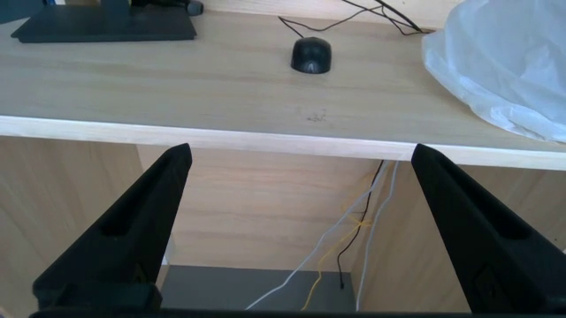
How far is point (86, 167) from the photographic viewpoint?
605 millimetres

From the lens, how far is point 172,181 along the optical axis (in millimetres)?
108

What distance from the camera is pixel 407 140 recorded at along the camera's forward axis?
0.245 m

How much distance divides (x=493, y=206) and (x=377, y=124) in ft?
0.595

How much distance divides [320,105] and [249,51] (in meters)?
0.190

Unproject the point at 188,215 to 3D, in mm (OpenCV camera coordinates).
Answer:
(-316, 170, 995)

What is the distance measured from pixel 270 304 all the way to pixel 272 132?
0.995 meters

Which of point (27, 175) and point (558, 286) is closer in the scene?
point (558, 286)

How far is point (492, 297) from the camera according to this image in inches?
3.17

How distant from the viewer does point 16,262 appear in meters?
0.461

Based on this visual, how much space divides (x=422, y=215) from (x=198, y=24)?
2.091 ft

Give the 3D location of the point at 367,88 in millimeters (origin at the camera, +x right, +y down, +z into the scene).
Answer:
(102, -91, 339)

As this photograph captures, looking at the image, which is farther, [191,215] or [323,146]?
[191,215]

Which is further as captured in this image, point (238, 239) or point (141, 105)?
point (238, 239)

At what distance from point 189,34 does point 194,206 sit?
0.642 m

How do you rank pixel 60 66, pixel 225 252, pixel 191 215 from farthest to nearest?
pixel 225 252
pixel 191 215
pixel 60 66

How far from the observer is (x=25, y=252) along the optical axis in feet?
1.554

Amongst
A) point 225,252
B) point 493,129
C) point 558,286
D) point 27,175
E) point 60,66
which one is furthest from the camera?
point 225,252

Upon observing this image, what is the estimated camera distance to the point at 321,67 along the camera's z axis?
369 millimetres

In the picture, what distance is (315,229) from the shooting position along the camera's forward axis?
102.7 cm

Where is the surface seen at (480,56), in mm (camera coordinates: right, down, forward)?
(204, -113, 291)

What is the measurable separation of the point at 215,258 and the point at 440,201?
3.751 feet

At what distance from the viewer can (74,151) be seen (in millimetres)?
570
